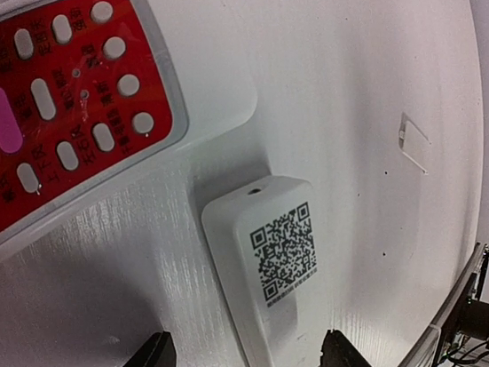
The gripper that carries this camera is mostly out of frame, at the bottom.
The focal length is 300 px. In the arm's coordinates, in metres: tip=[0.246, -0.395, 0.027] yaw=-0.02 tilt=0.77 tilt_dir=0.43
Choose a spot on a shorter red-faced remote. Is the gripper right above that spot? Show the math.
Shorter red-faced remote: at (51, 100)
Where the gripper would land: (213, 326)
Gap right in the image ≈ -0.051 m
Gap up in the image ≈ 0.076 m
Image right, in the arm's axes = (cos(yaw), sin(yaw)) = (cos(-0.02), sin(-0.02)) = (1.000, -0.020)
Image up, in the arm's axes = (-sin(yaw), cos(yaw)) = (0.020, 1.000)
Move = gap right × image right + gap up × image up = -0.051 × (1.000, -0.020) + 0.076 × (0.020, 1.000) = (-0.049, 0.077) m
Target = tip + move = (0.246, -0.395) + (-0.049, 0.077) = (0.197, -0.318) m
Length of the move = √((-0.049)² + 0.077²) = 0.091 m
Lined up (within 0.02 m)? 0.091 ≥ 0.02, so no
